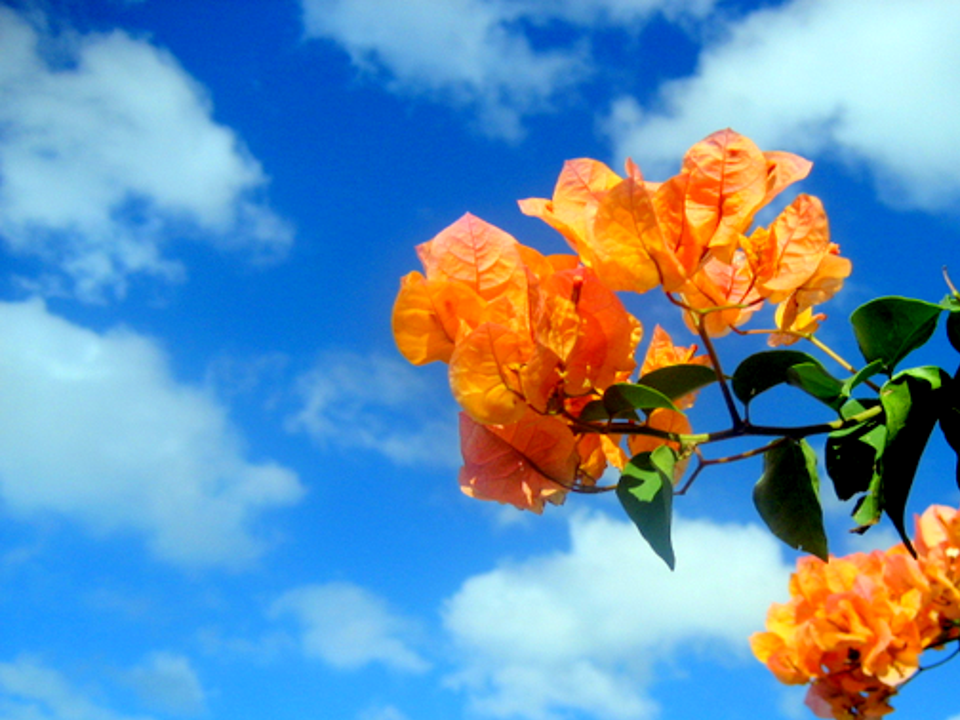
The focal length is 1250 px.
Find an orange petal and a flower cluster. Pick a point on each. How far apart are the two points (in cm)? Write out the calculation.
Orange petal: at (722, 187), depth ~ 40.0 cm
Flower cluster: at (585, 326), depth ~ 39.8 cm
Offset in the image plane ~ 6.3 cm
Depth offset = 40.0 - 39.8 = 0.2 cm
Total distance = sqrt(offset in the image plane**2 + depth offset**2) = sqrt(6.3**2 + 0.2**2) = 6.3 cm
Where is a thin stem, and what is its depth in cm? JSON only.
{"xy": [719, 372], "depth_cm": 39.6}
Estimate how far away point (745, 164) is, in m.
0.400
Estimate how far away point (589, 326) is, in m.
0.398
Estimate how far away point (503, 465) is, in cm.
41.8
